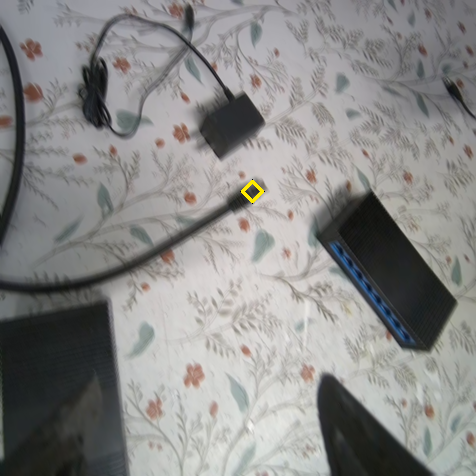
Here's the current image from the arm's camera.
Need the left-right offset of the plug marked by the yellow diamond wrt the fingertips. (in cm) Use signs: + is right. 4.5
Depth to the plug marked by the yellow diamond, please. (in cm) 25.4
